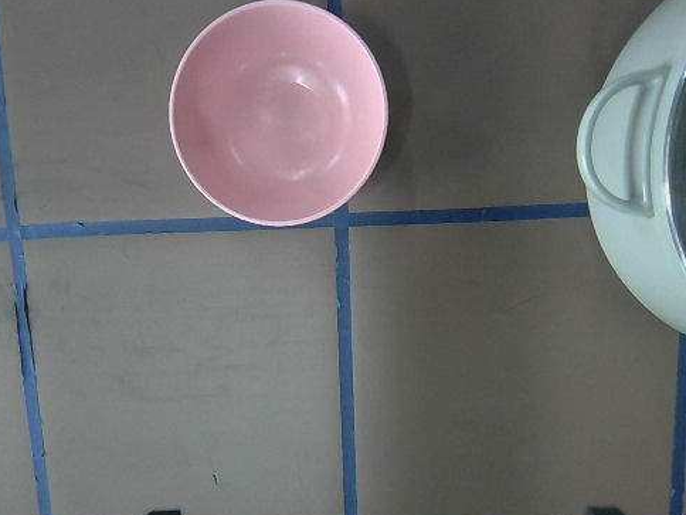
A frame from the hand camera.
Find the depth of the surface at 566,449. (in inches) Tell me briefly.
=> Close to 18.7 inches.
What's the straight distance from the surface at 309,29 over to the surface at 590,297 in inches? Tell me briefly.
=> Around 10.3 inches, point to point.
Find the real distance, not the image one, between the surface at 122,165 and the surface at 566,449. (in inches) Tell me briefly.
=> Around 14.9 inches.
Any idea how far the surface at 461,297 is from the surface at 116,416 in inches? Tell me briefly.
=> Close to 10.7 inches.
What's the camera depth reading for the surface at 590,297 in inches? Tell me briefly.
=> Somewhere near 18.2 inches.
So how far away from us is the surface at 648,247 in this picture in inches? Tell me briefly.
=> Roughly 13.7 inches.
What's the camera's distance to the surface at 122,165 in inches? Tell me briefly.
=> Close to 18.3 inches.
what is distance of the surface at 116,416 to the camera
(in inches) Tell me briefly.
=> Depth: 19.2 inches.
